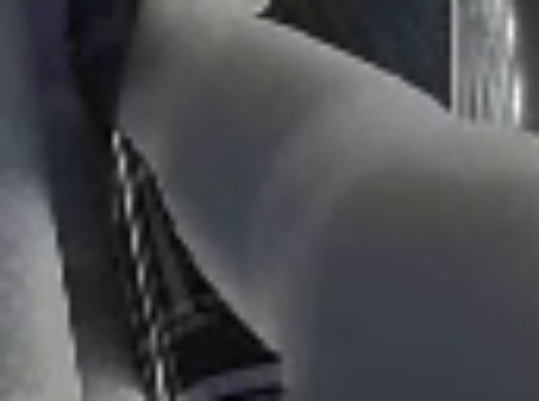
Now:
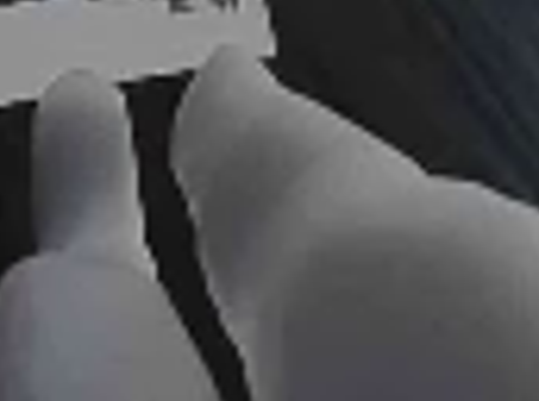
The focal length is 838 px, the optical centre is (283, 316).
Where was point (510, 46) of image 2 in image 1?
[369, 38]
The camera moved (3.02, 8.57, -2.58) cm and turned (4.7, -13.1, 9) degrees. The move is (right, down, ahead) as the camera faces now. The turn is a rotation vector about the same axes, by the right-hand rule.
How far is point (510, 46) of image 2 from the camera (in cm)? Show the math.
Same point in image 1: (369, 38)
Lens distortion: too large to triangulate
Depth by eye ≈ 196.1 cm
